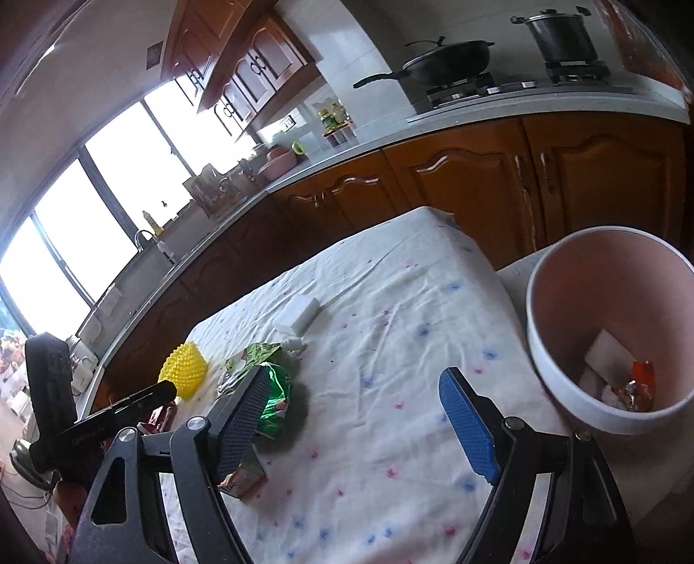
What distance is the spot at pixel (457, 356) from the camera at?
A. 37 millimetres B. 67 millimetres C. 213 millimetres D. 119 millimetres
C

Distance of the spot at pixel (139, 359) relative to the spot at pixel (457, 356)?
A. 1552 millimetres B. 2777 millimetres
A

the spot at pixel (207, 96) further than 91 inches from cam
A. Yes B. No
B

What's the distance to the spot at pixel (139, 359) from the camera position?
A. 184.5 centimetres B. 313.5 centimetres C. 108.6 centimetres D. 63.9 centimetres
C

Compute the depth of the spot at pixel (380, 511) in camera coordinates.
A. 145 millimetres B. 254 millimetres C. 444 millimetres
A

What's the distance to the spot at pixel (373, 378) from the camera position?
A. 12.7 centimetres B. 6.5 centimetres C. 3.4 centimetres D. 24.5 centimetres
D

